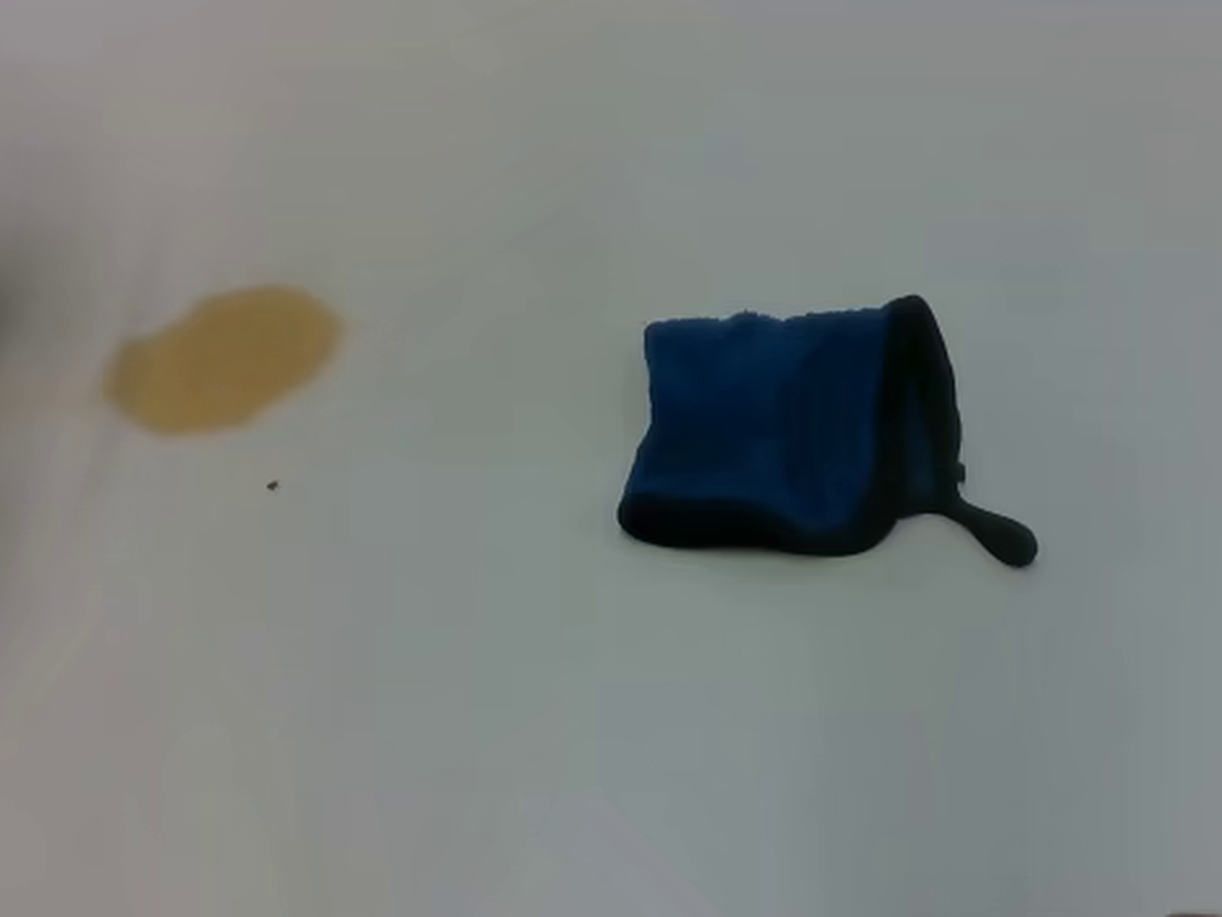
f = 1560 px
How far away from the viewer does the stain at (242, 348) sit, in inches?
24.5 in
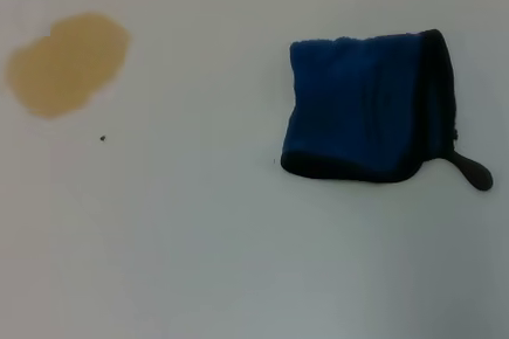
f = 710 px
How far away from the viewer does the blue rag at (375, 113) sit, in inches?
20.0 in
